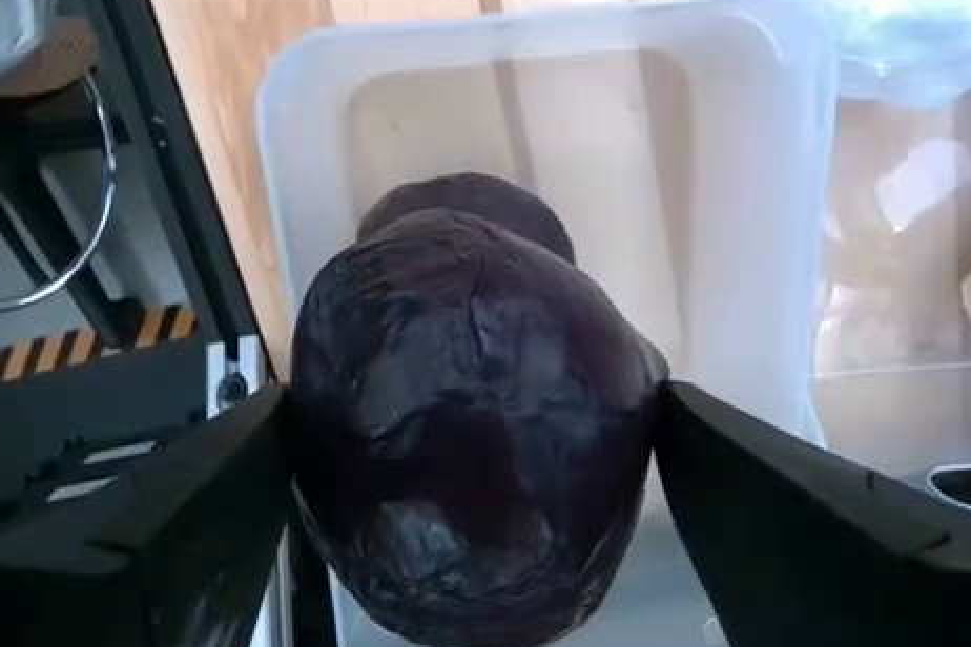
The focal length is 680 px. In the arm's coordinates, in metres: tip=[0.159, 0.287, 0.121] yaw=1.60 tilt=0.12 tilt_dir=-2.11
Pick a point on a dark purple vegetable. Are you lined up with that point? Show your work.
Dark purple vegetable: pixel (465, 423)
Where the gripper would land: (475, 416)
Error right in the picture ≈ -0.001 m
Error up in the picture ≈ 0.010 m
Picture right, in the arm's axes = (cos(yaw), sin(yaw)) = (cos(1.60), sin(1.60)) = (-0.029, 1.000)
Picture up, in the arm's axes = (-sin(yaw), cos(yaw)) = (-1.000, -0.029)
Move = error right × picture right + error up × picture up = -0.001 × (-0.029, 1.000) + 0.010 × (-1.000, -0.029) = (-0.010, -0.001) m
New position = tip + move = (0.159, 0.287) + (-0.010, -0.001) = (0.149, 0.286) m
Length of the move = √((-0.010)² + (-0.001)²) = 0.010 m
Lined up (within 0.02 m)? 0.010 < 0.02, so yes
